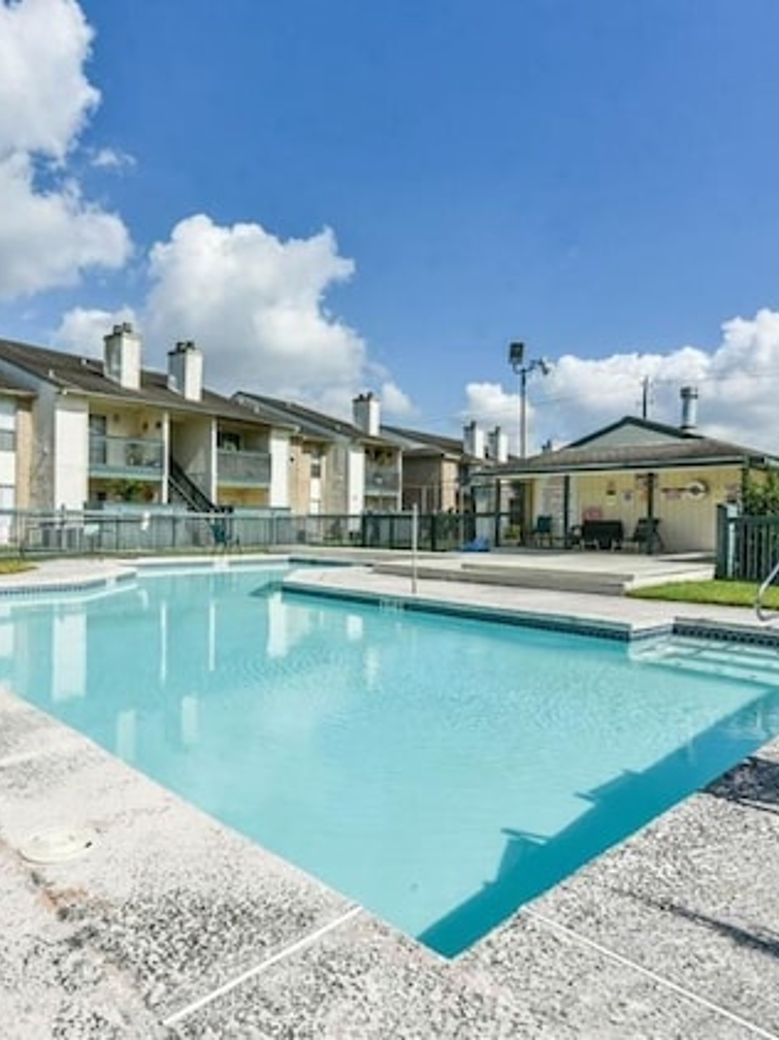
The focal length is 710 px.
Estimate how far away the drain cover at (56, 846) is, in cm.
280.3
